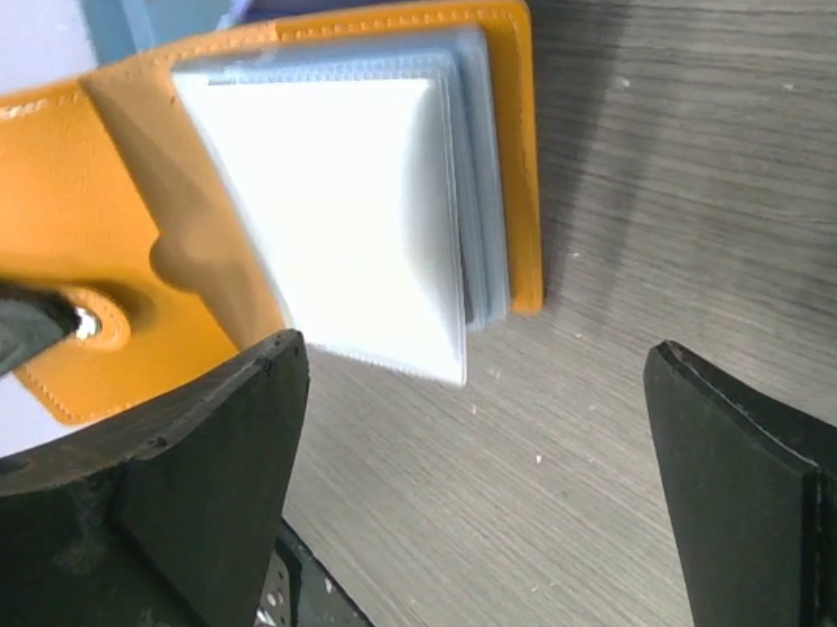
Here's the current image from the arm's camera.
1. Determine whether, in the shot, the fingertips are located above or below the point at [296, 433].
above
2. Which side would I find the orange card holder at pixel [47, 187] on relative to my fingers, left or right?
left
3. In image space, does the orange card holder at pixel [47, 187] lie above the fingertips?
yes
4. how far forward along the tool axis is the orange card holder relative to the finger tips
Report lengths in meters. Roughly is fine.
0.03
